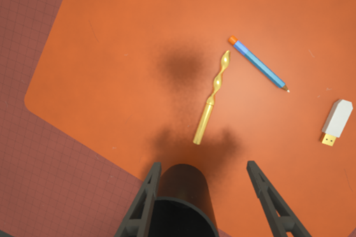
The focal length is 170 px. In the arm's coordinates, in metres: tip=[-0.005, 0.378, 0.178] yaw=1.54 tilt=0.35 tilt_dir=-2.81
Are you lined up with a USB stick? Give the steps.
USB stick: at (335, 122)
Where the gripper would land: (207, 132)
Error right in the image ≈ 0.144 m
Error up in the image ≈ 0.017 m
Image right, in the arm's axes = (cos(yaw), sin(yaw)) = (cos(1.54), sin(1.54)) = (0.031, 1.000)
Image up, in the arm's axes = (-sin(yaw), cos(yaw)) = (-1.000, 0.031)
Move = error right * image right + error up * image up = 0.144 * (0.031, 1.000) + 0.017 * (-1.000, 0.031) = (-0.013, 0.145) m
Target = tip + move = (-0.005, 0.378) + (-0.013, 0.145) = (-0.018, 0.523) m
Distance to move = sqrt((-0.013)^2 + 0.145^2) = 0.146 m
Lined up (within 0.02 m)? 0.146 >= 0.02, so no
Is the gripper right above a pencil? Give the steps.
Pencil: at (257, 63)
Where the gripper would land: (207, 132)
Error right in the image ≈ 0.056 m
Error up in the image ≈ 0.084 m
Image right, in the arm's axes = (cos(yaw), sin(yaw)) = (cos(1.54), sin(1.54)) = (0.031, 1.000)
Image up, in the arm's axes = (-sin(yaw), cos(yaw)) = (-1.000, 0.031)
Move = error right * image right + error up * image up = 0.056 * (0.031, 1.000) + 0.084 * (-1.000, 0.031) = (-0.082, 0.059) m
Target = tip + move = (-0.005, 0.378) + (-0.082, 0.059) = (-0.087, 0.437) m
Distance to move = sqrt((-0.082)^2 + 0.059^2) = 0.101 m
Lined up (within 0.02 m)? 0.101 >= 0.02, so no
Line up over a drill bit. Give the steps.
Drill bit: at (211, 100)
Where the gripper would land: (207, 132)
Error right in the image ≈ 0.006 m
Error up in the image ≈ 0.041 m
Image right, in the arm's axes = (cos(yaw), sin(yaw)) = (cos(1.54), sin(1.54)) = (0.031, 1.000)
Image up, in the arm's axes = (-sin(yaw), cos(yaw)) = (-1.000, 0.031)
Move = error right * image right + error up * image up = 0.006 * (0.031, 1.000) + 0.041 * (-1.000, 0.031) = (-0.041, 0.007) m
Target = tip + move = (-0.005, 0.378) + (-0.041, 0.007) = (-0.046, 0.385) m
Distance to move = sqrt((-0.041)^2 + 0.007^2) = 0.042 m
Lined up to begin with (within 0.02 m)? 0.042 >= 0.02, so no
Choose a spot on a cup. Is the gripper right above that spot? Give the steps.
Cup: at (179, 218)
Where the gripper would land: (207, 132)
Error right in the image ≈ -0.035 m
Error up in the image ≈ -0.107 m
Image right, in the arm's axes = (cos(yaw), sin(yaw)) = (cos(1.54), sin(1.54)) = (0.031, 1.000)
Image up, in the arm's axes = (-sin(yaw), cos(yaw)) = (-1.000, 0.031)
Move = error right * image right + error up * image up = -0.035 * (0.031, 1.000) + (-0.107) * (-1.000, 0.031) = (0.106, -0.038) m
Target = tip + move = (-0.005, 0.378) + (0.106, -0.038) = (0.101, 0.340) m
Distance to move = sqrt(0.106^2 + (-0.038)^2) = 0.113 m
Lined up (within 0.02 m)? 0.113 >= 0.02, so no
